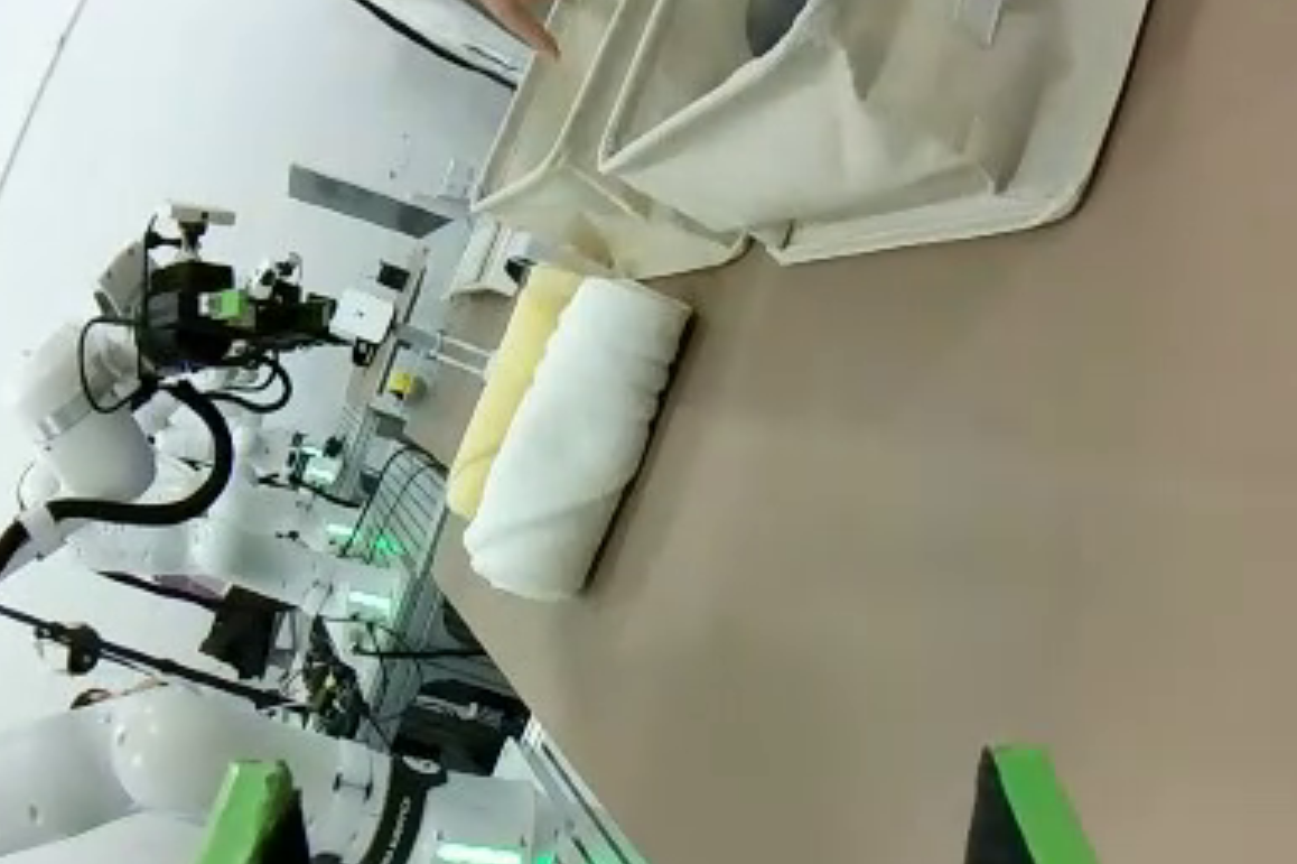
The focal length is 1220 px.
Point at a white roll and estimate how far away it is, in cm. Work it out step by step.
Position in the image: (572, 452)
Edges: (507, 588), (647, 290)
Span in pixels = sqrt((647 - 507)^2 + (588 - 290)^2) = 329 px
Physical span: about 20.7 cm
Depth = focal length * physical span / span in pixels = 1220 * 20.7 / 329 = 76.8 cm
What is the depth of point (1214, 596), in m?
0.31
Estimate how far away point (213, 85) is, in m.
4.30
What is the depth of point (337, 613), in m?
2.35
